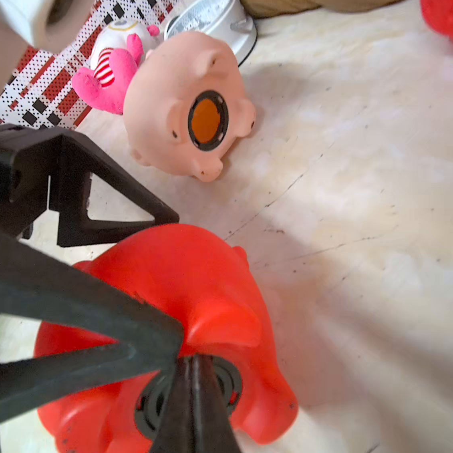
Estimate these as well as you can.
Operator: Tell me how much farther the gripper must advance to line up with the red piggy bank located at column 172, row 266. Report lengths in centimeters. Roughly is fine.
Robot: 3 cm
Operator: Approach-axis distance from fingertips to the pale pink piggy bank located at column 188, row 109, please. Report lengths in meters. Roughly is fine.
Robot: 0.16 m
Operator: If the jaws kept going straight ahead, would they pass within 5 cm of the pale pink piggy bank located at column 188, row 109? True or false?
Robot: false
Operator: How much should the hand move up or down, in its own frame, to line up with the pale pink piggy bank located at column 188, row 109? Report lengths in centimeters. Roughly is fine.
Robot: up: 7 cm
